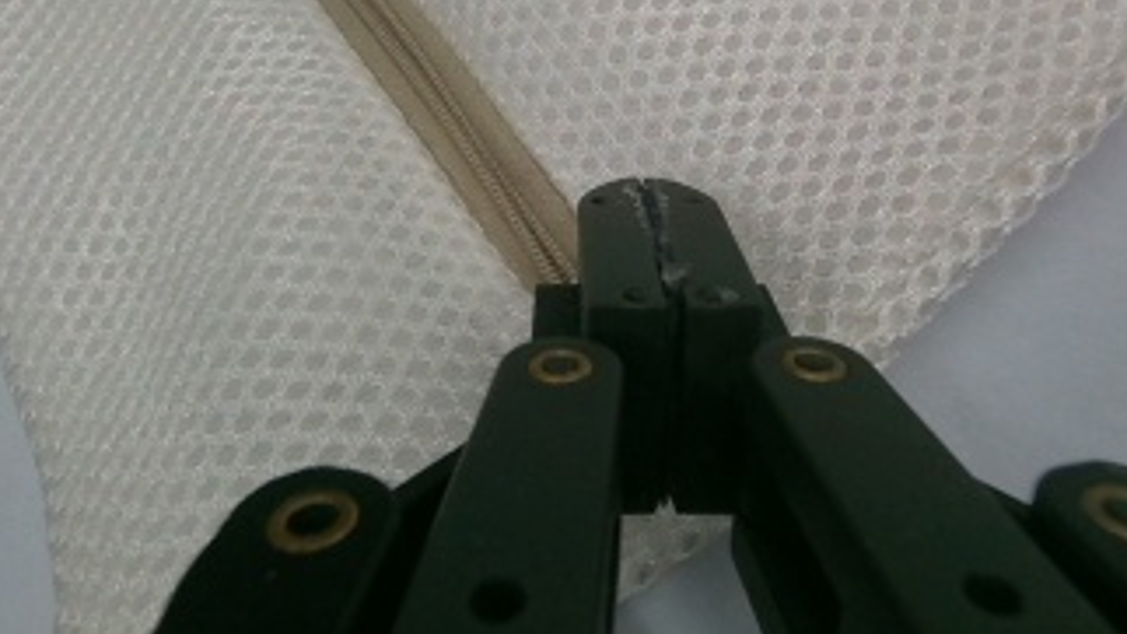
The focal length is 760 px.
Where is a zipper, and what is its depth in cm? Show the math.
Position in the image: (383, 29)
Opposite edges: (362, 55), (421, 12)
Size in pixels = √((421 - 362)² + (55 - 12)²) = 73 px
Real size ≈ 1.2 cm
Depth = focal length · real size / size in pixels = 760 · 1.2 / 73 = 12.5 cm
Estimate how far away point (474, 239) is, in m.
0.10
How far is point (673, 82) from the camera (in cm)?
10.1
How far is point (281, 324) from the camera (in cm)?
9.1
